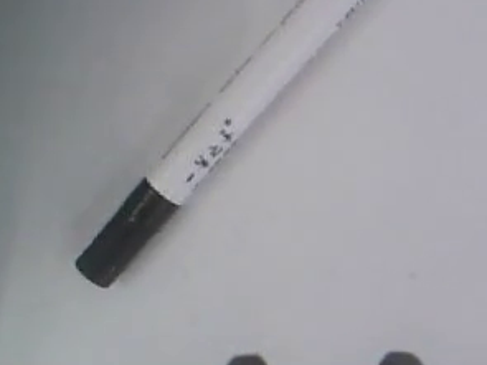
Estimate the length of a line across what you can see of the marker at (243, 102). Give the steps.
Actual size: about 1.4 cm
Endpoints: (223, 84), (258, 115)
Size in the image = sqrt((258 - 223)^2 + (115 - 84)^2) = 47 px
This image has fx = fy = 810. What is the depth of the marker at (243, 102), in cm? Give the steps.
Distance from the camera = focal length * actual size / size in the image = 810 * 1.4 / 47 = 24.1 cm
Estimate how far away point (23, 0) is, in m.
0.251
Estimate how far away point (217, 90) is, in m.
0.246
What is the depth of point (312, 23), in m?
0.239
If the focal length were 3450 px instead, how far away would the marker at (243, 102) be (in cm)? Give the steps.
Distance from the camera = focal length * actual size / size in the image = 3450 * 1.4 / 47 = 102.8 cm
